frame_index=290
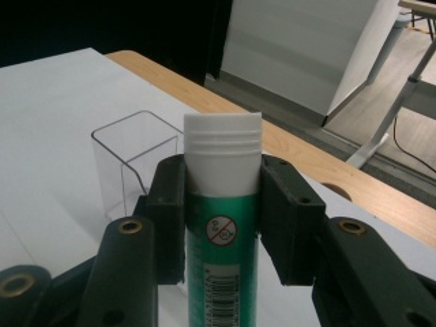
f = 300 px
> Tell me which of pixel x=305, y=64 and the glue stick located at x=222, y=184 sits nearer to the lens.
The nearer one is the glue stick located at x=222, y=184.
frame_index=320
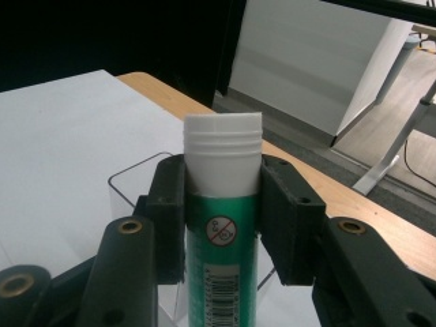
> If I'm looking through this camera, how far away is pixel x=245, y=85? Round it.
1.92 meters from the camera.
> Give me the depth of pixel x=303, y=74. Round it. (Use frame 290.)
Estimated at 1.69 meters.
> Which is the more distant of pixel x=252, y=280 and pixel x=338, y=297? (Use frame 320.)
pixel x=252, y=280
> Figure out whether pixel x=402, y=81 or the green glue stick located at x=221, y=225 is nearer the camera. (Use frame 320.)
That's the green glue stick located at x=221, y=225.
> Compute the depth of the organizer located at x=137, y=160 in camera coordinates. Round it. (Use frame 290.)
It's 0.23 meters away.
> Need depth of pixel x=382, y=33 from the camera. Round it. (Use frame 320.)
I'd say 1.37 meters.
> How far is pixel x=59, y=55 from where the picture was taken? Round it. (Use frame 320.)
The depth is 0.87 meters.
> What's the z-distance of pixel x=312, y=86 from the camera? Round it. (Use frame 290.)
I'd estimate 1.69 meters.
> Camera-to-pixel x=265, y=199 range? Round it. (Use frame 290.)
0.09 meters, roughly.
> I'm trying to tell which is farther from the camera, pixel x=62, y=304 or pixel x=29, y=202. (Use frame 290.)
That would be pixel x=29, y=202.
